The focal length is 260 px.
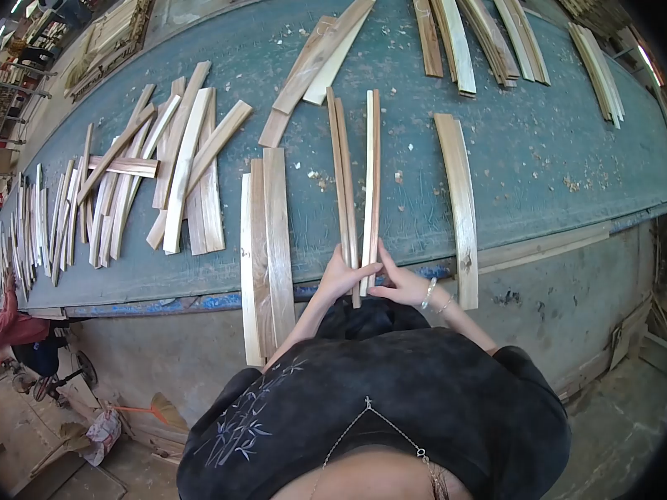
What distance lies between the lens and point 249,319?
49.1 centimetres

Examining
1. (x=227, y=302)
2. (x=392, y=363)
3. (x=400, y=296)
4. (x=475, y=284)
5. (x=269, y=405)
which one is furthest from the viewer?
(x=227, y=302)

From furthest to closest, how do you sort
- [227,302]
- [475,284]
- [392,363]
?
1. [227,302]
2. [475,284]
3. [392,363]

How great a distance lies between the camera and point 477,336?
33.3 centimetres

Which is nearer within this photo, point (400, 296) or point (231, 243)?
point (400, 296)

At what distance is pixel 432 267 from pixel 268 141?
45.9 cm

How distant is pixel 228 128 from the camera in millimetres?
497

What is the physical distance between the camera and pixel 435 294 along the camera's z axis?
0.365 m

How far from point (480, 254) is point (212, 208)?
0.613 meters

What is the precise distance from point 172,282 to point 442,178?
26.81 inches

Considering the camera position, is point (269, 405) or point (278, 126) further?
point (278, 126)

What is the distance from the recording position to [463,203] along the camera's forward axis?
1.531ft

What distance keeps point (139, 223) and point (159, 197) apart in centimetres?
14.0

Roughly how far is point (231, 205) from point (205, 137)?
0.604 ft

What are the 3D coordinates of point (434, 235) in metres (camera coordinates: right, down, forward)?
(0.212, -0.030, 0.506)

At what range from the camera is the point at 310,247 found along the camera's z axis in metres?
0.529

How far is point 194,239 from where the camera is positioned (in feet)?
1.760

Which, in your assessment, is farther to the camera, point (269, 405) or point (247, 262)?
point (247, 262)

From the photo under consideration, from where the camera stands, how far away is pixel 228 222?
55.0 centimetres

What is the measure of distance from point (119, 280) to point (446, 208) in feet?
2.951

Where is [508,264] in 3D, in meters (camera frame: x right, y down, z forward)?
(0.433, 0.033, 0.524)

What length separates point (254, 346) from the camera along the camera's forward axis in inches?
18.93

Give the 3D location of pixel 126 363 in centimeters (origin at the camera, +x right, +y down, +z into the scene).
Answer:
(-177.8, 99.7, 151.2)
